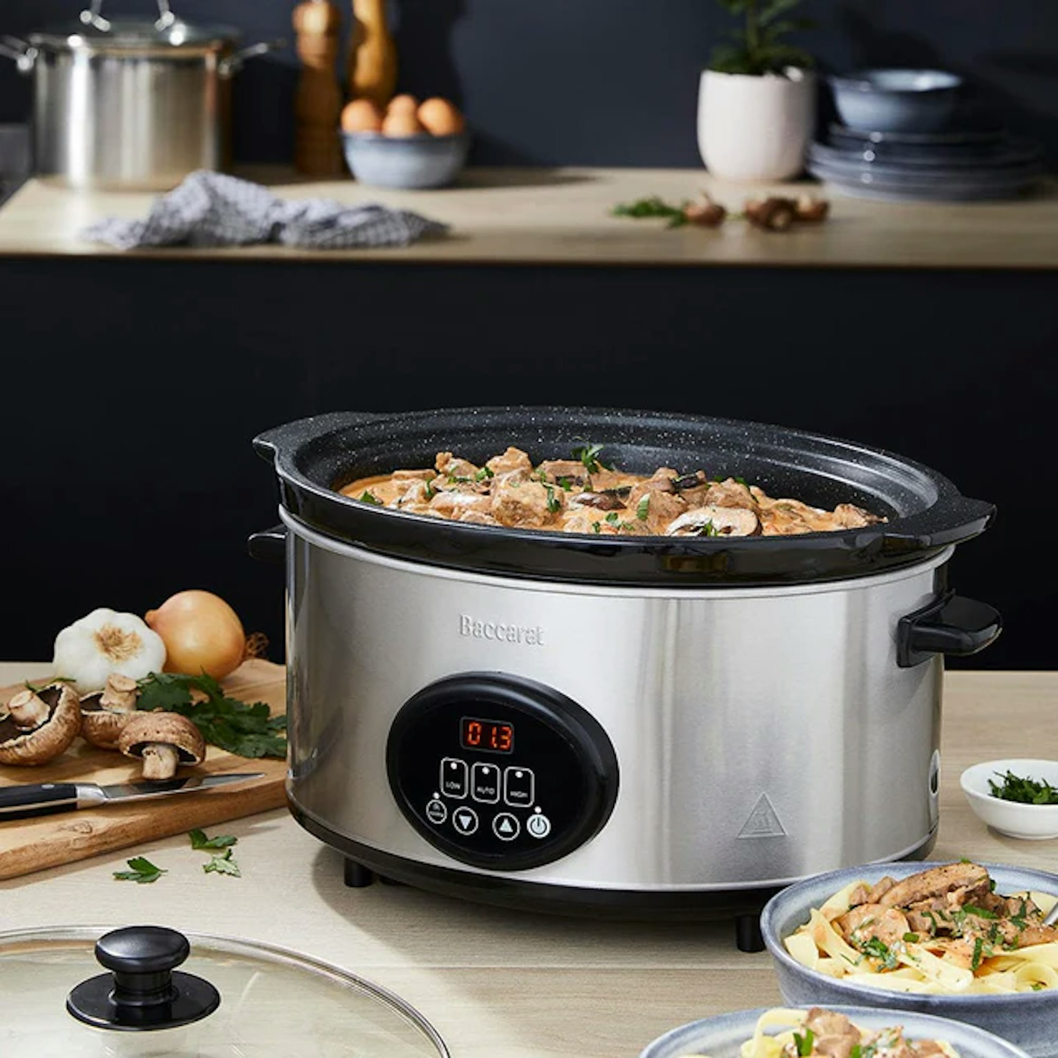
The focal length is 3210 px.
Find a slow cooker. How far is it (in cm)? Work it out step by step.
Location: (616, 666)
Edges: (288, 656), (981, 645)
Size in pixels = sqrt((981 - 288)^2 + (656 - 645)^2) = 693 px
Actual size ≈ 41.3 cm
Distance from the camera = focal length * actual size / size in pixels = 3210 * 41.3 / 693 = 191.3 cm
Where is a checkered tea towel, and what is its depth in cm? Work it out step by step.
Location: (259, 218)
Edges: (88, 227), (446, 227)
Size in pixels = 446 - 88 = 358 px
Actual size ≈ 34.7 cm
Distance from the camera = focal length * actual size / size in pixels = 3210 * 34.7 / 358 = 311.1 cm
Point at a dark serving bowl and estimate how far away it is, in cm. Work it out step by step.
Location: (896, 99)
Edges: (833, 99), (957, 99)
Size in pixels = 957 - 833 = 124 px
Actual size ≈ 13.2 cm
Distance from the camera = focal length * actual size / size in pixels = 3210 * 13.2 / 124 = 341.7 cm
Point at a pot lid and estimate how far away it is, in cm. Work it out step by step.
Location: (134, 35)
Edges: (30, 37), (238, 35)
Size in pixels = sqrt((238 - 30)^2 + (37 - 35)^2) = 208 px
Actual size ≈ 21.7 cm
Distance from the camera = focal length * actual size / size in pixels = 3210 * 21.7 / 208 = 334.9 cm
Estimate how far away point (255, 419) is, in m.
3.11
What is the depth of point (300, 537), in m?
1.97
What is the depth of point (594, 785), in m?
1.90
